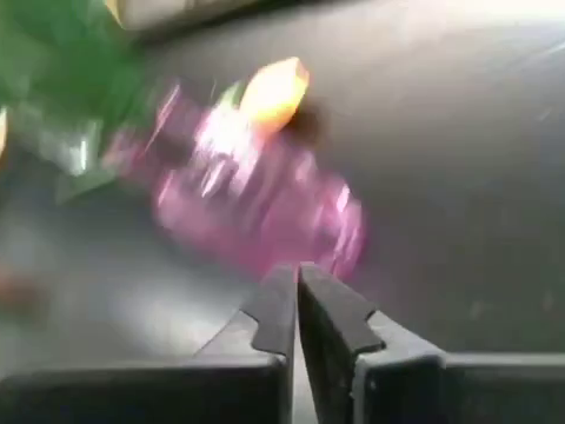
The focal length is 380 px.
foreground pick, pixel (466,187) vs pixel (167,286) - Pixel (466,187).
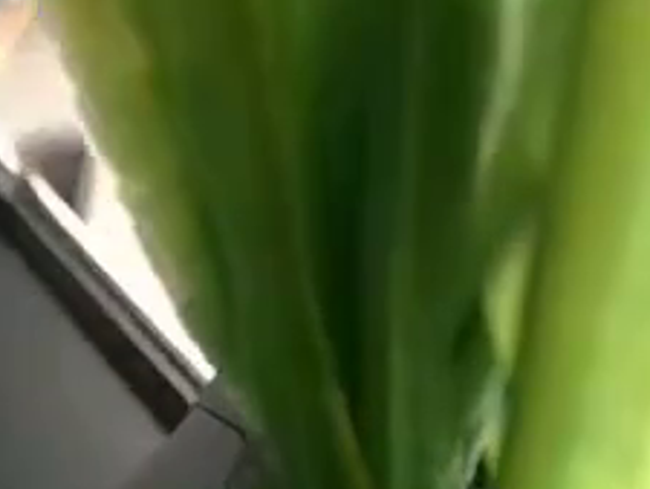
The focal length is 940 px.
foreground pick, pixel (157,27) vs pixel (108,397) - Pixel (157,27).
